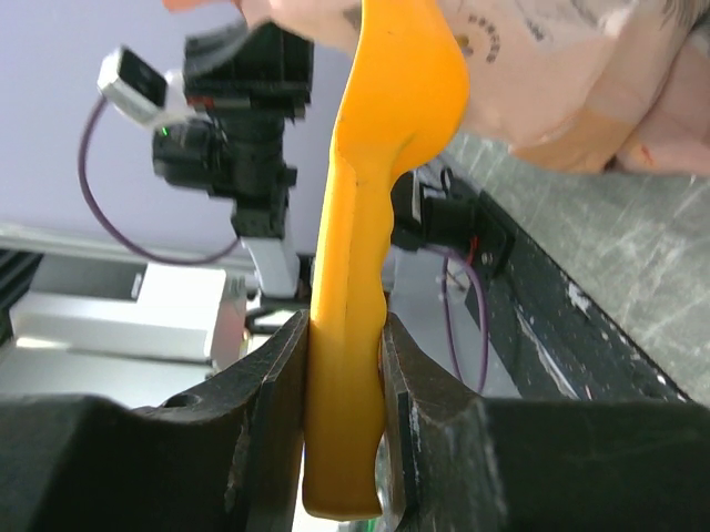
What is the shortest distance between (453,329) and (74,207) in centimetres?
67.9

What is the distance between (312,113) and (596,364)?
595mm

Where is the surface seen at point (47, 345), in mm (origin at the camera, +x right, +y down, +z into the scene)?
(-2280, 588, 3109)

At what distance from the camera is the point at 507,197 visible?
1.579ft

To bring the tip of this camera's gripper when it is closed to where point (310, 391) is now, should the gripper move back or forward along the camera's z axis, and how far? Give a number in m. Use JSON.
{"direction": "back", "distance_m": 0.035}

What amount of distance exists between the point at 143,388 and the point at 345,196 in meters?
3.384

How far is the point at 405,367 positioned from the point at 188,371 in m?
3.532

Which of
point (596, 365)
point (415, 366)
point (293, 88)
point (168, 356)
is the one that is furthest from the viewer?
point (168, 356)

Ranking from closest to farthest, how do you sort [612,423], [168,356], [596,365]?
[612,423] → [596,365] → [168,356]

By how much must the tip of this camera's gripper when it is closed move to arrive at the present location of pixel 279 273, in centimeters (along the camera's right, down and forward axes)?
(-11.3, -0.5, 46.3)

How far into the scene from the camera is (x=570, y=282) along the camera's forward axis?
1.181 feet

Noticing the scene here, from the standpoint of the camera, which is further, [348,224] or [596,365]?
[596,365]

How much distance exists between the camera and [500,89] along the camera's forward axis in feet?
0.700

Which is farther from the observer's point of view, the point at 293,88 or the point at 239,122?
the point at 239,122

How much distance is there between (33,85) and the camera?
0.664m

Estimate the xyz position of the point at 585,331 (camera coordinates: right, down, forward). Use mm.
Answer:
(171, 53, 334)

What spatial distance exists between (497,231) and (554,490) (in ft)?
1.532

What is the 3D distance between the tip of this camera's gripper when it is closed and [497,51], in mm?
150

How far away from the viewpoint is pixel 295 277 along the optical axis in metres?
0.663

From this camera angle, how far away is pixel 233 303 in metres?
1.020

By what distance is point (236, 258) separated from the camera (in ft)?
2.582

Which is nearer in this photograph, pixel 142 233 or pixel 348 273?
pixel 348 273

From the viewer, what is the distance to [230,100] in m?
0.343

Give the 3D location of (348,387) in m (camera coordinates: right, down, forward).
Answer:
(-0.004, 0.032, 0.114)

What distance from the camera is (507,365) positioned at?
43.1 centimetres

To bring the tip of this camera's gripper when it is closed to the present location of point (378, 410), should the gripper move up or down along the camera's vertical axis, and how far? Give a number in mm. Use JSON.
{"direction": "down", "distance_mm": 20}

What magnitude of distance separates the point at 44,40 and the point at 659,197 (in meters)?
0.806
